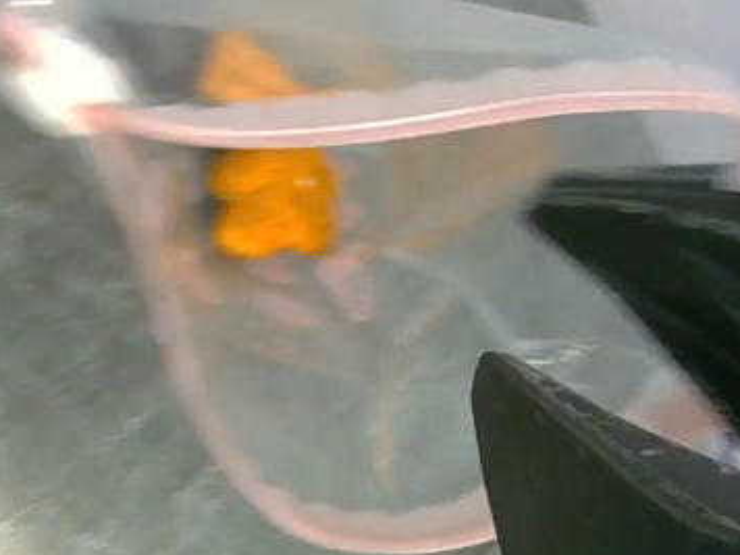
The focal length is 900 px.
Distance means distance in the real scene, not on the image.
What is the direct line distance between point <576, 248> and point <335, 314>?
23.9 centimeters
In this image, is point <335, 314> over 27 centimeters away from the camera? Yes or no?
yes
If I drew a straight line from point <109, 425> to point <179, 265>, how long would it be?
7.9 centimeters
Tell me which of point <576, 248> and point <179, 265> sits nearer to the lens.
point <576, 248>
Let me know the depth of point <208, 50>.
43.7 centimeters
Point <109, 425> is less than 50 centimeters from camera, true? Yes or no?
yes
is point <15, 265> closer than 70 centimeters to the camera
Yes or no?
yes
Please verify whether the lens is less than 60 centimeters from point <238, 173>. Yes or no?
yes
